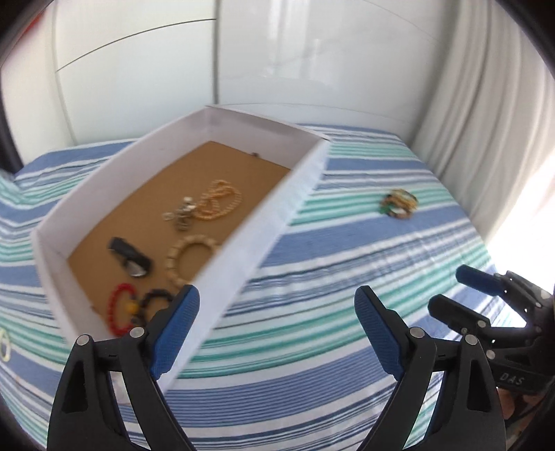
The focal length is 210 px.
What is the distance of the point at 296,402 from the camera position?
0.191 metres

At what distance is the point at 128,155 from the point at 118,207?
0.102 meters

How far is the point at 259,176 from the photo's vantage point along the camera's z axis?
0.417m

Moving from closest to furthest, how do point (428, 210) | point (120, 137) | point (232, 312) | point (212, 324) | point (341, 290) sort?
point (212, 324) < point (232, 312) < point (341, 290) < point (428, 210) < point (120, 137)

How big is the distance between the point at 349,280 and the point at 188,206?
0.276m

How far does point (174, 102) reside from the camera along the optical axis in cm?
46.5

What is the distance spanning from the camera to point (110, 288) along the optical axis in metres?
0.241

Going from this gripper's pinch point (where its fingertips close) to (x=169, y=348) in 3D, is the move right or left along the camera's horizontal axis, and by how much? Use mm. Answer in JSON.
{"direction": "left", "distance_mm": 43}

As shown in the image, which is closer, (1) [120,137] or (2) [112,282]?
(2) [112,282]

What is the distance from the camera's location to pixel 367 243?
13.45 inches

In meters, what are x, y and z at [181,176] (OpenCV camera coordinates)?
(-0.194, -0.109, 0.399)

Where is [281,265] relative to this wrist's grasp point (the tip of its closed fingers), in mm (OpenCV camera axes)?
(8, 16, 174)

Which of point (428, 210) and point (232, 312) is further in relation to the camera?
point (428, 210)

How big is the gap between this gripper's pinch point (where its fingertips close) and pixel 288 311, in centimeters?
15.2

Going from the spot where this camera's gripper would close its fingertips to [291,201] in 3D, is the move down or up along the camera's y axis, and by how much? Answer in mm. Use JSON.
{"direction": "up", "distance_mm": 75}

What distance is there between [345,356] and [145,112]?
2.335 feet

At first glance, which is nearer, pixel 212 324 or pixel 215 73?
pixel 212 324

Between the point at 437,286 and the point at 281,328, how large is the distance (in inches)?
11.34

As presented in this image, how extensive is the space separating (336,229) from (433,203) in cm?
31.6

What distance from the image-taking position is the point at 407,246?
344mm

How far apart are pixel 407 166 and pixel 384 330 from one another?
0.617m

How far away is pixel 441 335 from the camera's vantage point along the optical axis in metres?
0.238

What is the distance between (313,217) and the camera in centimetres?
36.9

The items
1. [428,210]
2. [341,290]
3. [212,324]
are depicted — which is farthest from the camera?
[428,210]

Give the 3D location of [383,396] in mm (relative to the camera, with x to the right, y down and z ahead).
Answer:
(140, 217, 191)

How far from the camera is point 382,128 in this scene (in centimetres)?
65.7

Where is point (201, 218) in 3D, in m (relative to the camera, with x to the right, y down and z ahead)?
(-0.122, -0.019, 0.334)
